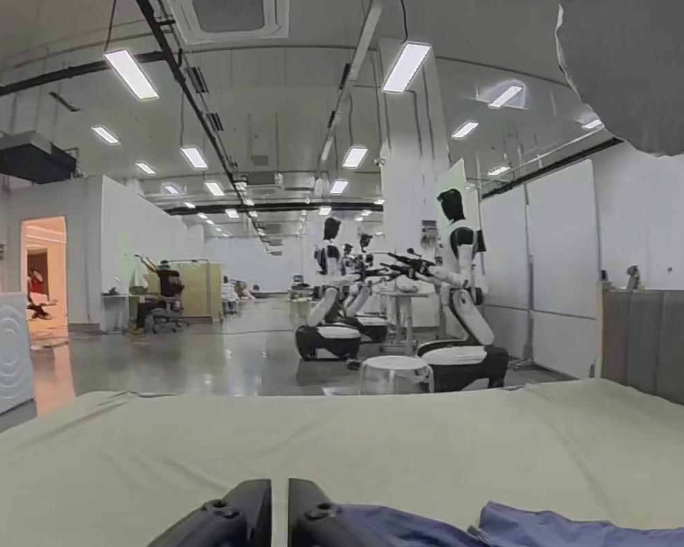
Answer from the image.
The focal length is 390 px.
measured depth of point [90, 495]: 49.4 cm
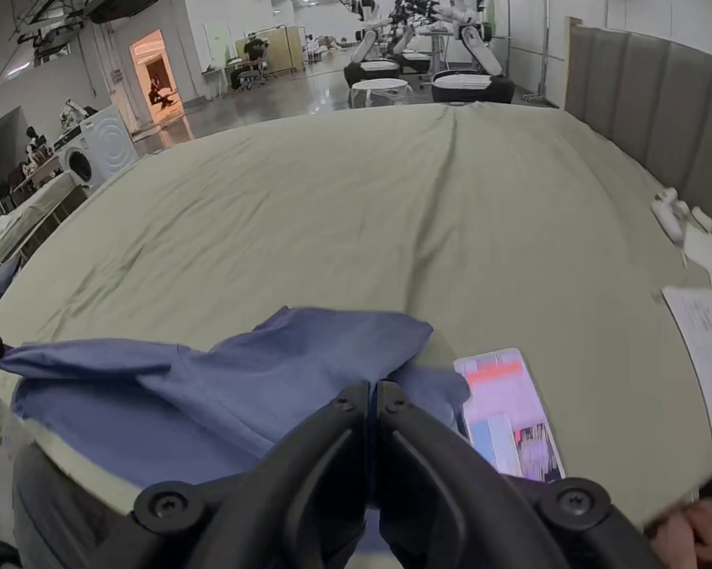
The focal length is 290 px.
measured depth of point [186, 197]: 57.3 cm
